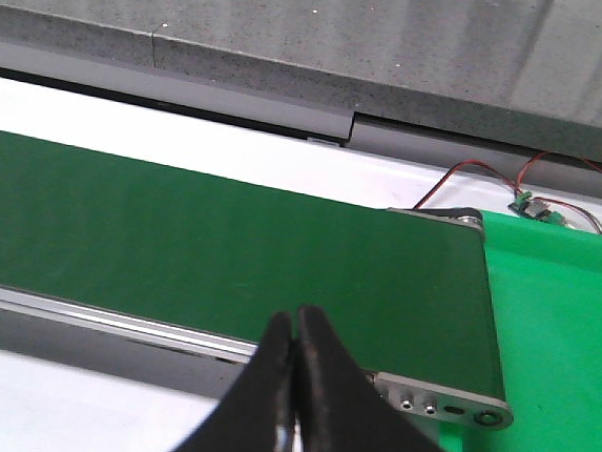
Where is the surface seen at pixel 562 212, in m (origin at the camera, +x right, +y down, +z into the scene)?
(0.270, -0.014, 0.536)

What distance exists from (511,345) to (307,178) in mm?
250

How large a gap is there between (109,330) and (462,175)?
0.406 m

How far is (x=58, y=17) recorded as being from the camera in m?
0.531

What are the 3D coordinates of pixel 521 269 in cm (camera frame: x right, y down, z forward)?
(20.2, 4.0, 47.6)

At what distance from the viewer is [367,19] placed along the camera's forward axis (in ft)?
2.083

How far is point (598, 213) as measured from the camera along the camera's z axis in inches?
21.52

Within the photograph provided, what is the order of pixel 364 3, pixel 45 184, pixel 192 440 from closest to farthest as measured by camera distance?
pixel 192 440 < pixel 45 184 < pixel 364 3

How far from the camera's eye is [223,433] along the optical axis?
7.0 cm

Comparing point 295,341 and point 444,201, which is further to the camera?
point 444,201

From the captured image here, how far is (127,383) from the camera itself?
1.184ft

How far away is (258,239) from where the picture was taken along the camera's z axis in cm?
37.7

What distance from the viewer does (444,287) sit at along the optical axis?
362 millimetres

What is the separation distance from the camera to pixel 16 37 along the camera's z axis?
55.5 cm

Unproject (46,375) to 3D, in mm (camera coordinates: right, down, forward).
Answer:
(-174, 102, 358)

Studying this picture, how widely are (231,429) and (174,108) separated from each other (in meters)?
0.562

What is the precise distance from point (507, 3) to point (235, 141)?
0.470m

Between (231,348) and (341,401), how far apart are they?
24.9cm

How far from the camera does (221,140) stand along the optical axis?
1.871 feet

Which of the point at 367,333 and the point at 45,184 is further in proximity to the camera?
the point at 45,184

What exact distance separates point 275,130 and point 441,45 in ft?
0.720

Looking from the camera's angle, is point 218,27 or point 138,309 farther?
point 218,27

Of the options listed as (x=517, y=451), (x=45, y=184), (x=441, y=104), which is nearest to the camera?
(x=517, y=451)
